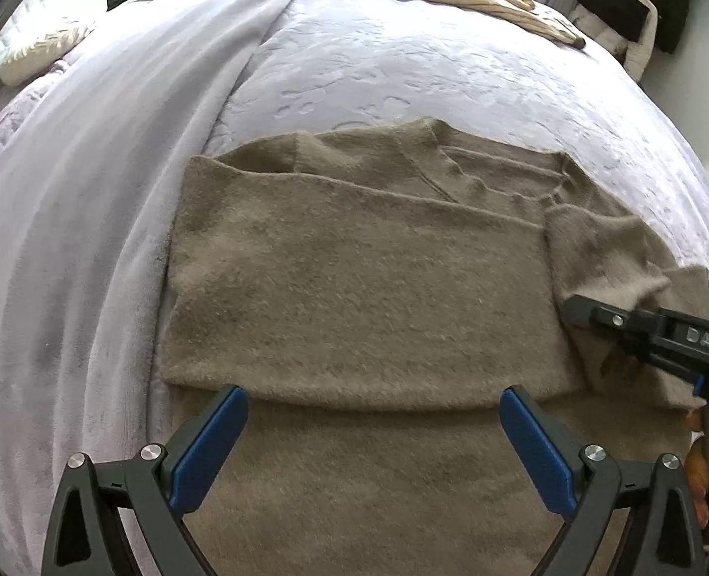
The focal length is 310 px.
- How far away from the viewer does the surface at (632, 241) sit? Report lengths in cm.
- Roughly 16.8 cm.
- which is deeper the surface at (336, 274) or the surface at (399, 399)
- The surface at (336, 274).
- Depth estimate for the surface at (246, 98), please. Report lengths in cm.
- Roughly 23.2 cm.
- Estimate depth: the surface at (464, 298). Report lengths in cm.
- Roughly 17.4 cm.
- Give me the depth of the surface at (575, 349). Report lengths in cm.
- Roughly 16.6 cm.
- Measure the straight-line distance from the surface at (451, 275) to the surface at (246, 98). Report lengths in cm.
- Roughly 23.6 cm.
